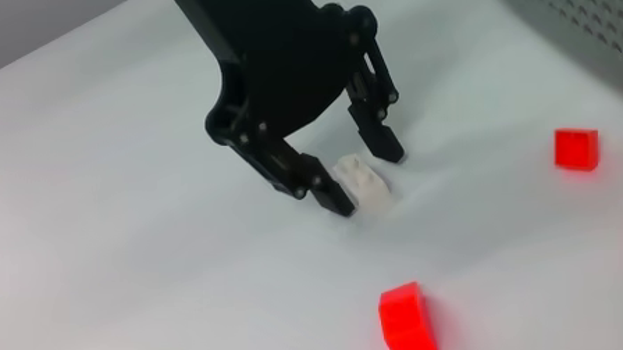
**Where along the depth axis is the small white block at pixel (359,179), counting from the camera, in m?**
Approximately 0.415 meters.

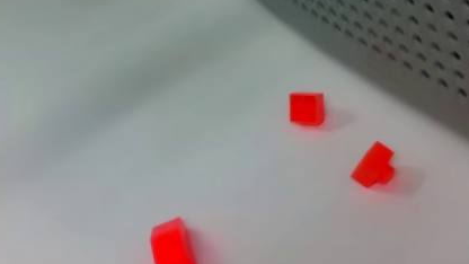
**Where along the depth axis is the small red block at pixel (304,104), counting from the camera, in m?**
Approximately 0.368 meters.

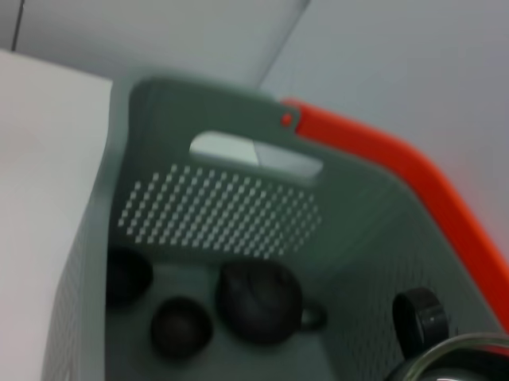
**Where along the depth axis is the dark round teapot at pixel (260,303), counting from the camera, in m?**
Approximately 0.402 meters.

